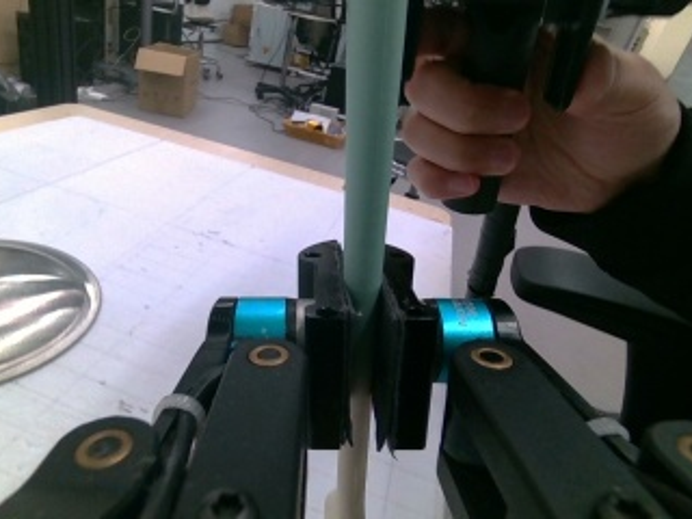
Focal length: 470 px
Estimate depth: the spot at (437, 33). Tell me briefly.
About 0.19 m from the camera.
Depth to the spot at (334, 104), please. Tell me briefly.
Roughly 3.42 m from the viewpoint.
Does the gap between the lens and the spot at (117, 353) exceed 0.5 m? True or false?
false
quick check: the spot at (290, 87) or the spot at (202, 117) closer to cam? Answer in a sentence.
It looks like the spot at (202, 117) is nearer.
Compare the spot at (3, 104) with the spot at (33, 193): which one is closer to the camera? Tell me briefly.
The spot at (33, 193), I think.
